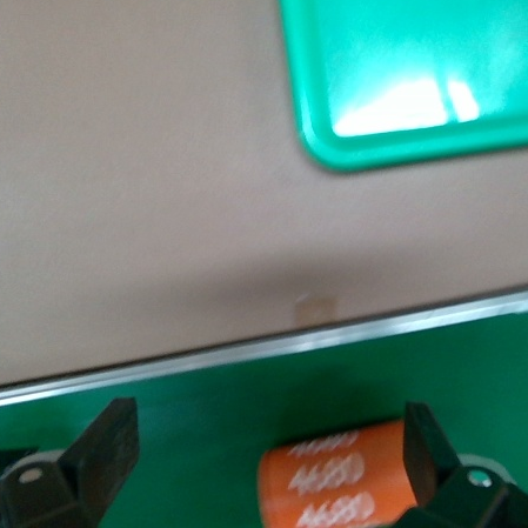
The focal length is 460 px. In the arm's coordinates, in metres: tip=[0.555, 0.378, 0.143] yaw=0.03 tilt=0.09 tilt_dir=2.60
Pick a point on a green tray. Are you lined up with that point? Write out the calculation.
Green tray: pixel (421, 62)
Where the gripper would land: (294, 349)
Gap right in the picture ≈ 0.078 m
Gap up in the picture ≈ 0.167 m
Picture right, in the arm's axes = (cos(yaw), sin(yaw)) = (cos(0.03), sin(0.03)) = (1.000, 0.030)
Picture up, in the arm's axes = (-sin(yaw), cos(yaw)) = (-0.030, 1.000)
Move = gap right * picture right + gap up * picture up = 0.078 * (1.000, 0.030) + 0.167 * (-0.030, 1.000) = (0.073, 0.169) m
Goal = tip + move = (0.555, 0.378) + (0.073, 0.169) = (0.628, 0.547) m
Length of the move = sqrt(0.073^2 + 0.169^2) = 0.184 m
Lined up (within 0.02 m)? 0.184 >= 0.02, so no
